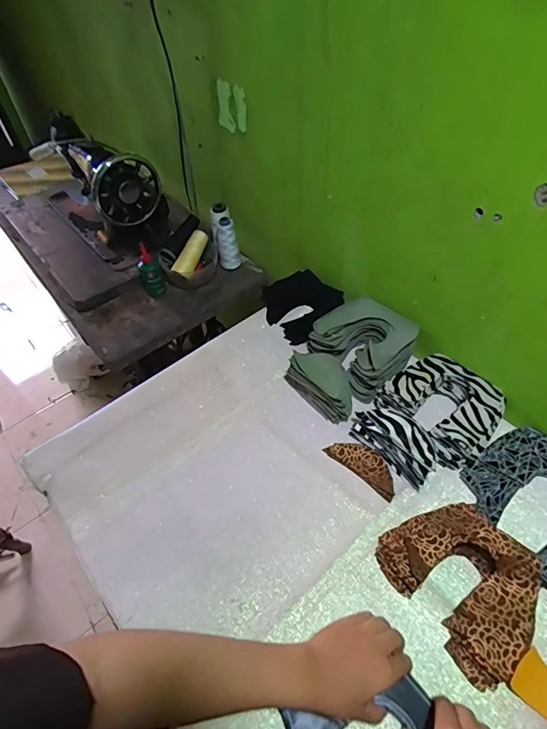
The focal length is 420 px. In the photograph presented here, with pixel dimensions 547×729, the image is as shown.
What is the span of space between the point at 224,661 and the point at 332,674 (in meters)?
0.109

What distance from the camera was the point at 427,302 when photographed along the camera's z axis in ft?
2.163

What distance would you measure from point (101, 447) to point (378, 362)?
0.465m

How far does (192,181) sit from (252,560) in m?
0.881

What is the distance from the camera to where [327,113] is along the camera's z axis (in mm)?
651

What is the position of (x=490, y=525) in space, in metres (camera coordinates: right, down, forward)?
(0.268, 0.200, 0.519)

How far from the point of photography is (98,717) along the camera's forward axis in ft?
1.048

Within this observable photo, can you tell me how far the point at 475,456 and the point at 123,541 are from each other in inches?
20.24

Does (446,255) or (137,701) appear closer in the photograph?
(137,701)

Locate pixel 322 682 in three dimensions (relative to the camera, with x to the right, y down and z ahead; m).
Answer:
(0.046, 0.297, 0.392)

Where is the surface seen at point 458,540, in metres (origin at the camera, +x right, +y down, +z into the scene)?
(0.230, 0.218, 0.520)

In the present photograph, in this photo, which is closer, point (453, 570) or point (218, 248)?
point (453, 570)

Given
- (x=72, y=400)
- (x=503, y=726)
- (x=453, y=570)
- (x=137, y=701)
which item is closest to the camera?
(x=137, y=701)

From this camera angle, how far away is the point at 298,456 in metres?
0.646

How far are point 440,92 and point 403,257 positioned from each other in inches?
8.83

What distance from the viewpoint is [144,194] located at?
89.1 centimetres

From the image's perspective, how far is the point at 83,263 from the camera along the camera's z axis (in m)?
0.967

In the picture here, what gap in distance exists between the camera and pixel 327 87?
618 mm

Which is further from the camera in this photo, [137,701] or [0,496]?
[0,496]

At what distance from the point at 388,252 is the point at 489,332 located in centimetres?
19.8

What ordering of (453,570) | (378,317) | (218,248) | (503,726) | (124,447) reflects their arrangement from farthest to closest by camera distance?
(218,248)
(378,317)
(124,447)
(453,570)
(503,726)

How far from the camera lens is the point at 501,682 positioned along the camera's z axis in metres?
0.457

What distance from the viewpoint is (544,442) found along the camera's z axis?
0.602 m
